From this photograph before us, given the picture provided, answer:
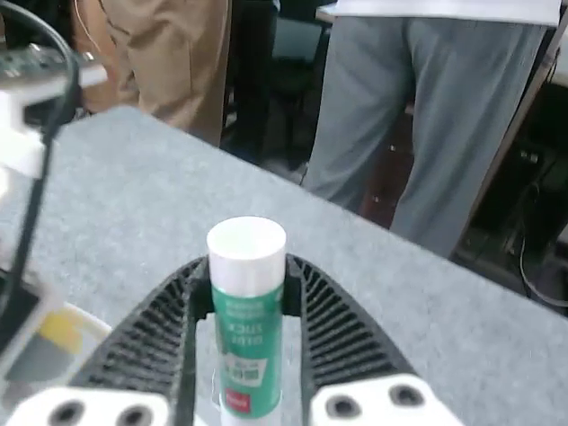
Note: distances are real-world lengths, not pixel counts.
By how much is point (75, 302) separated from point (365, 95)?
596mm

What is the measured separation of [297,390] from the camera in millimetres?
354

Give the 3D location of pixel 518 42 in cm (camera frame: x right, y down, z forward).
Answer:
(34.5, -25.1, 60.5)

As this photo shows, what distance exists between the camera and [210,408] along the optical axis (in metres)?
0.336

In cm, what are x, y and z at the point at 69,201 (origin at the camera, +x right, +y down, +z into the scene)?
(-27.1, -1.4, 51.6)

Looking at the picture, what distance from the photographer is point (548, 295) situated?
1.360 m

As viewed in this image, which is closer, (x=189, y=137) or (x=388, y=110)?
(x=189, y=137)

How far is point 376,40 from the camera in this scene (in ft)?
2.300

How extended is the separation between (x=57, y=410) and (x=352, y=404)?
0.053 metres

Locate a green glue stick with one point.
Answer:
(246, 313)

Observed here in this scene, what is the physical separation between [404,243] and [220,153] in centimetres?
31.0

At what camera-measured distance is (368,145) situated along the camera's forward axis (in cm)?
82.5

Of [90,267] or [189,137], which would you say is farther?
[189,137]

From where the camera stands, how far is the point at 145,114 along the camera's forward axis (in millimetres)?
714

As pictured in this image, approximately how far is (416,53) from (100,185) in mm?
537

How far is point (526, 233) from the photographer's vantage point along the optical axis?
4.651 feet

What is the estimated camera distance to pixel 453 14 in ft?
1.998

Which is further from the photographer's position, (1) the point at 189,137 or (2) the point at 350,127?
(2) the point at 350,127
